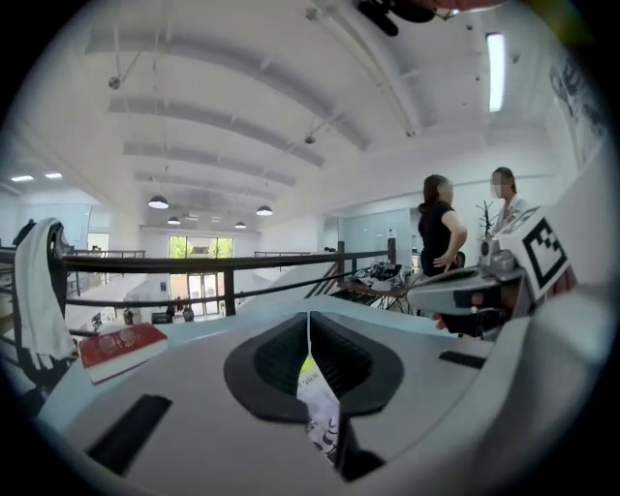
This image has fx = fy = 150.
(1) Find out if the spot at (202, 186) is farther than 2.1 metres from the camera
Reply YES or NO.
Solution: YES.
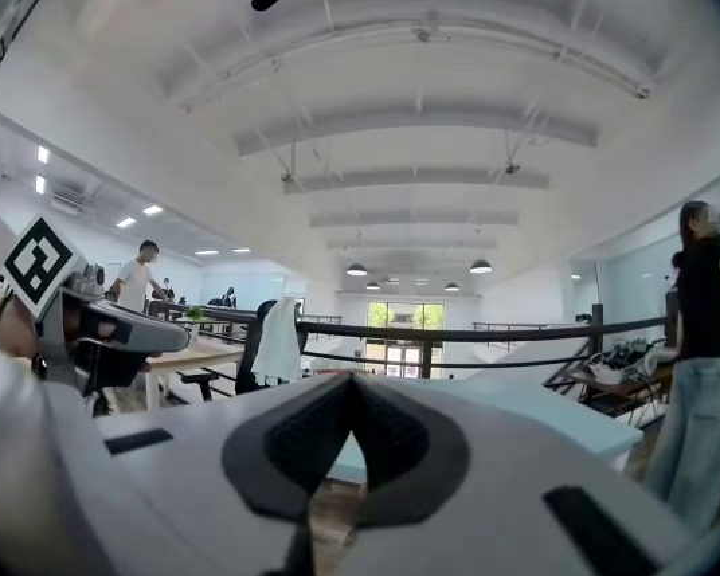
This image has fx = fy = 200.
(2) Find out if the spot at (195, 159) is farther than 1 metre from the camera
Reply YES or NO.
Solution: YES.
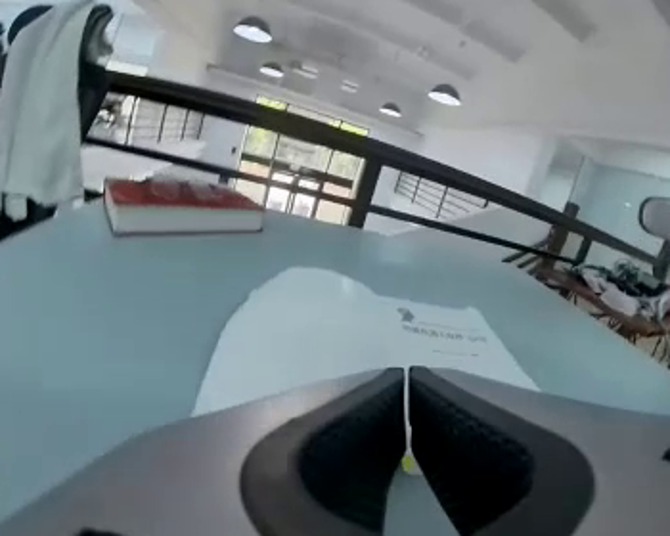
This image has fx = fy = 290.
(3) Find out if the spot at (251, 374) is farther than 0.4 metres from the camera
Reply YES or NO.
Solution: NO.
